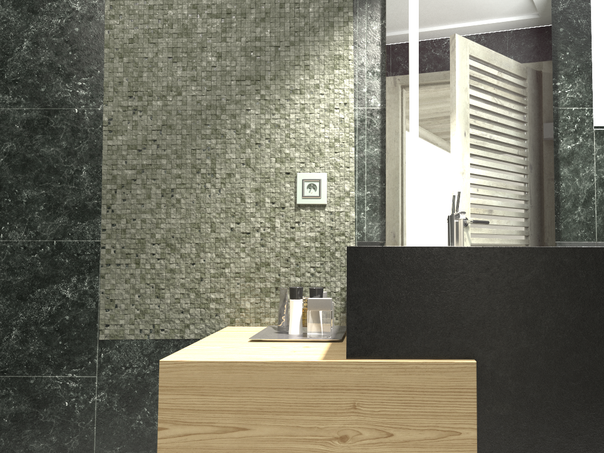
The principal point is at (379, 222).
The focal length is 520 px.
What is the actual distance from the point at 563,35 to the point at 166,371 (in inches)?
76.8

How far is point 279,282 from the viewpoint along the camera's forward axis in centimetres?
210

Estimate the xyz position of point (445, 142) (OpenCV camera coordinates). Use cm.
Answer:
(27, -32, 208)

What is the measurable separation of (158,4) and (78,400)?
1664mm

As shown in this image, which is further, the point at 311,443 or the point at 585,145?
the point at 585,145

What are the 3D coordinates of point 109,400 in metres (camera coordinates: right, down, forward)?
(-1.09, 0.72, 2.08)

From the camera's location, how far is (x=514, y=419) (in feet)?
4.80

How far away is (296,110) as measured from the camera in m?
2.14

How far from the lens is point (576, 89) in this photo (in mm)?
2138

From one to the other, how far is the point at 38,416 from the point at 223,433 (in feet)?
3.78

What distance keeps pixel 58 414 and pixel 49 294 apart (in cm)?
49

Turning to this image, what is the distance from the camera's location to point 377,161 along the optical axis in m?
2.13

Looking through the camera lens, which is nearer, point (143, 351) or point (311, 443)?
point (311, 443)

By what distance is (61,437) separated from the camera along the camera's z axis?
207cm

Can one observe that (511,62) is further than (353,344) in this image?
Yes

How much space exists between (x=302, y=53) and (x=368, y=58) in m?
0.28

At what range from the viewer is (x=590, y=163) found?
6.96 ft

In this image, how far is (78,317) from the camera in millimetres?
2099

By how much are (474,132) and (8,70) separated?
1956 mm

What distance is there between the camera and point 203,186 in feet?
6.97

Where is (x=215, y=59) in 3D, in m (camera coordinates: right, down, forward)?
(-0.68, -0.68, 2.15)
